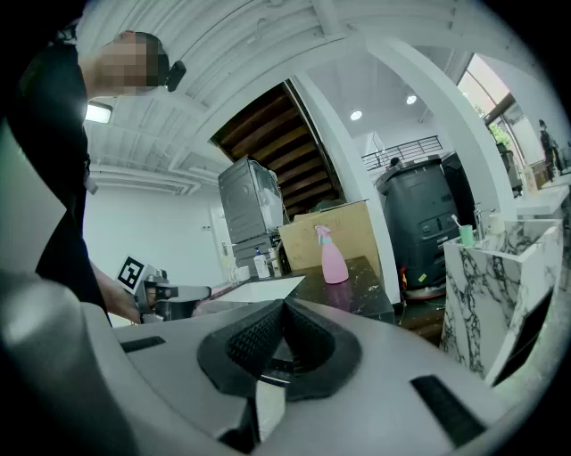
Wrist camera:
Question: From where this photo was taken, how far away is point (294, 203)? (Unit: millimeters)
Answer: about 2704mm

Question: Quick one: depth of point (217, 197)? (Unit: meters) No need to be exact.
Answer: about 3.01m

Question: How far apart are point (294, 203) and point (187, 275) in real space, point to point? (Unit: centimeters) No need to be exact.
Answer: about 244cm

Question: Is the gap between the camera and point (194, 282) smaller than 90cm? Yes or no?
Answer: no

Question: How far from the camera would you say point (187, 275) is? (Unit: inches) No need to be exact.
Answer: about 79in

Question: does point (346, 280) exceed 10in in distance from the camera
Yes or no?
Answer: yes

